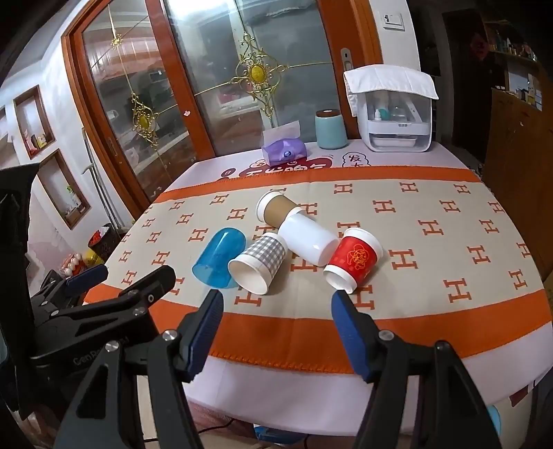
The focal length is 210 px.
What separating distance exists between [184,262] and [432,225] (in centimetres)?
52.3

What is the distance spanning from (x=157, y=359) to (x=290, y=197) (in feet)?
1.556

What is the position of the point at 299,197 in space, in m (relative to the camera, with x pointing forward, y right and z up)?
(0.500, 0.053, 0.096)

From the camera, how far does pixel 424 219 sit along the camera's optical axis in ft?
1.161

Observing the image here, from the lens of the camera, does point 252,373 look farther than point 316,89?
No

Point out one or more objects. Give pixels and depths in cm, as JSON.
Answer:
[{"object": "blue plastic cup", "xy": [218, 257], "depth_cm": 33.4}, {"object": "red paper cup", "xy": [354, 259], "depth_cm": 26.8}, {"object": "light blue canister", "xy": [331, 129], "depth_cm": 63.1}, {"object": "grey checked paper cup", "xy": [257, 262], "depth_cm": 29.6}, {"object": "brown-sleeved cup", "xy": [276, 207], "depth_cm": 39.6}, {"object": "white cup", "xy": [309, 243], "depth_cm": 32.4}]

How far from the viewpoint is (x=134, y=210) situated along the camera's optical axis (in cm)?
126.0

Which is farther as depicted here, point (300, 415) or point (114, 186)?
point (114, 186)

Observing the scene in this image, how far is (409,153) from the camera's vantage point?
0.569 m

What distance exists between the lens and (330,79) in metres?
0.620

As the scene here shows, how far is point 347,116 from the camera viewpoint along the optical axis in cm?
68.4

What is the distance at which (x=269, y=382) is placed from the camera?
0.733 feet

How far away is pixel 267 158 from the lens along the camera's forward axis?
661mm

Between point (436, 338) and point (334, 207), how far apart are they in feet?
1.080

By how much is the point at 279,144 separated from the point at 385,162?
339 millimetres

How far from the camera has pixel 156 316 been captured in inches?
13.08

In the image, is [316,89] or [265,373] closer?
[265,373]

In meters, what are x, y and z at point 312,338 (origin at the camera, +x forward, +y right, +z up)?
(0.257, 0.047, -0.134)
